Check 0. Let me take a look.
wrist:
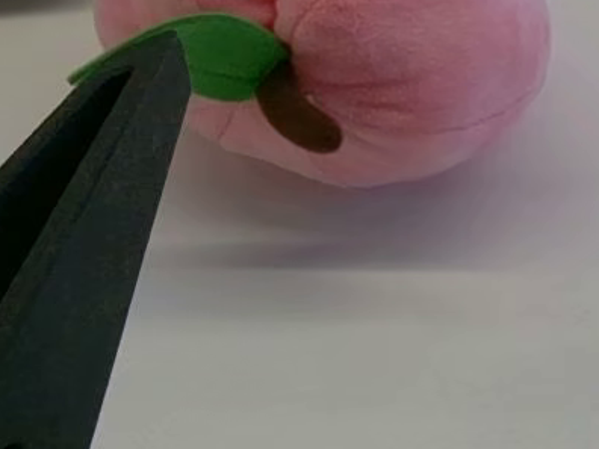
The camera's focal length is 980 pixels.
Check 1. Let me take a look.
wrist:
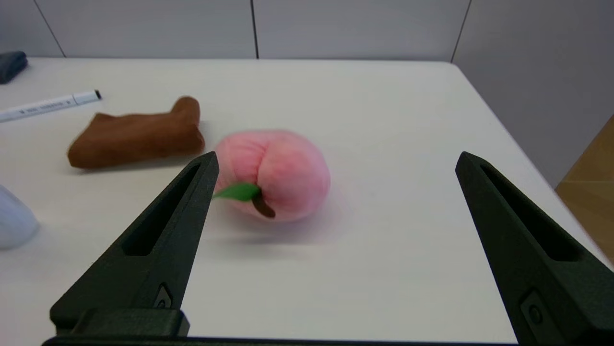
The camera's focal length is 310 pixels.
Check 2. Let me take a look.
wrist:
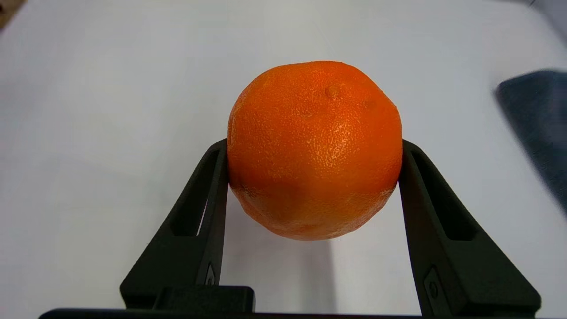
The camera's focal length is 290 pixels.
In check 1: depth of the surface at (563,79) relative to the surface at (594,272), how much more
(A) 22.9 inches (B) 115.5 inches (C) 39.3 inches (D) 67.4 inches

(A) 22.9 inches

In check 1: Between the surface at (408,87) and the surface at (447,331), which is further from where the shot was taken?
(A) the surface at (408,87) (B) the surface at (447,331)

(A) the surface at (408,87)

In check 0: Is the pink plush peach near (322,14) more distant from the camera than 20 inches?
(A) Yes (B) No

(B) No

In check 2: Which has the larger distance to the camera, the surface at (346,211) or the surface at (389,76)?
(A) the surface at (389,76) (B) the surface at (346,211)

(A) the surface at (389,76)

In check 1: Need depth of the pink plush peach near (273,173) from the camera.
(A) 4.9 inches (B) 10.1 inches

(B) 10.1 inches

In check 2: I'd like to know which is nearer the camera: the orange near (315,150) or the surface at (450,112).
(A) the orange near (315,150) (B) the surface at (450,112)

(A) the orange near (315,150)

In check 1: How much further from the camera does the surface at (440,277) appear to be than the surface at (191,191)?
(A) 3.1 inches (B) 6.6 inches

(B) 6.6 inches

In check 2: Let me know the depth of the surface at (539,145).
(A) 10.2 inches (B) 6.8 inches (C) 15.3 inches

(A) 10.2 inches

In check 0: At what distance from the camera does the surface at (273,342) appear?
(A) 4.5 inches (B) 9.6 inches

(B) 9.6 inches

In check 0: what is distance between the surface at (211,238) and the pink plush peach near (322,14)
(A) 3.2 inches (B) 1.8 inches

(A) 3.2 inches

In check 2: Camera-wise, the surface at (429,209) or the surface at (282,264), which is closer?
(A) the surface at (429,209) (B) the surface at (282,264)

(A) the surface at (429,209)

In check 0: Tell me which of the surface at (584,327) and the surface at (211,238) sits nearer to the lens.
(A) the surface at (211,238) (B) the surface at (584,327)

(B) the surface at (584,327)

